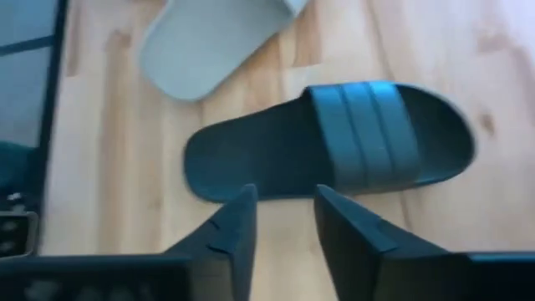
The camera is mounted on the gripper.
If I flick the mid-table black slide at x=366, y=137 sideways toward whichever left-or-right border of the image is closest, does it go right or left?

right

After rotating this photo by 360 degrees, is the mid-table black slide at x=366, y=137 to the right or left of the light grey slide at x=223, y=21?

right

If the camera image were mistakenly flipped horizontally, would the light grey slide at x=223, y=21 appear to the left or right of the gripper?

right

